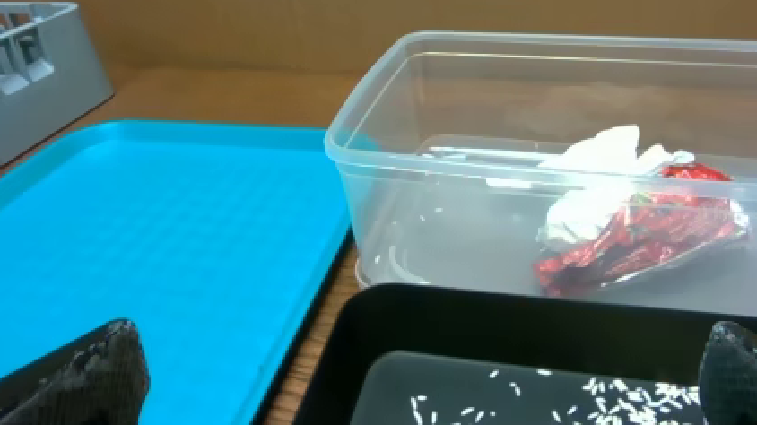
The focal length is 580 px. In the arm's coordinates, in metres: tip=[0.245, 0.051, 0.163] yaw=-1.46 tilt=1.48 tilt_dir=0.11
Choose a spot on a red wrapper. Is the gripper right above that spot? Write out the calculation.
Red wrapper: pixel (669, 223)
Going straight down, the gripper lands: below the picture
Gap right in the picture ≈ 0.110 m
Gap up in the picture ≈ 0.152 m
Picture right, in the arm's axes = (cos(yaw), sin(yaw)) = (cos(-1.46), sin(-1.46)) = (0.111, -0.994)
Picture up, in the arm's axes = (-sin(yaw), cos(yaw)) = (0.994, 0.111)
Move = gap right × picture right + gap up × picture up = 0.110 × (0.111, -0.994) + 0.152 × (0.994, 0.111) = (0.163, -0.092) m
Goal = tip + move = (0.245, 0.051) + (0.163, -0.092) = (0.408, -0.041) m
Distance to move = √(0.163² + (-0.092)²) = 0.187 m
Lined up (within 0.02 m)? 0.187 ≥ 0.02, so no
